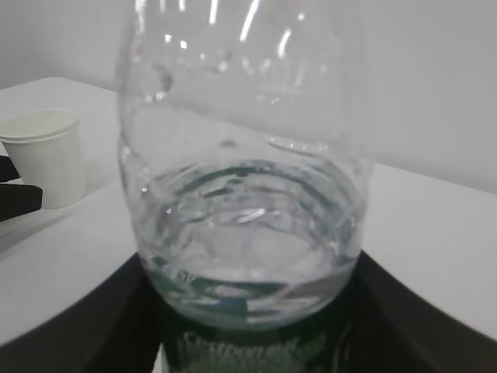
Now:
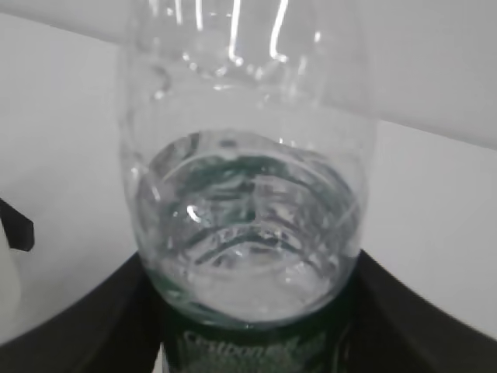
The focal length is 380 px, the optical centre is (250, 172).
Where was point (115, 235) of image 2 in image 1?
hidden
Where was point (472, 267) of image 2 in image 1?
out of view
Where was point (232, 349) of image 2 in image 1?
moved
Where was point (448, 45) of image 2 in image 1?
out of view
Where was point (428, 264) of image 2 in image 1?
out of view
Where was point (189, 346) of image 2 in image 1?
on the gripper
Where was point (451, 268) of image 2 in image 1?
out of view
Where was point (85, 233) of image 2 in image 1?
hidden
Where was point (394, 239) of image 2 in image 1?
out of view
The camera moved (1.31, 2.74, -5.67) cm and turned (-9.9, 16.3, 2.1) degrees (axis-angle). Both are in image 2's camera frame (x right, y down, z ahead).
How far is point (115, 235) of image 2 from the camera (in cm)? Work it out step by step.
Same point in image 1: hidden, so can't triangulate
Estimated depth ≈ 31.6 cm
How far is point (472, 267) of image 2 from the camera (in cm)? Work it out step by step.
Same point in image 1: out of view, so can't triangulate
Estimated depth ≈ 33.4 cm
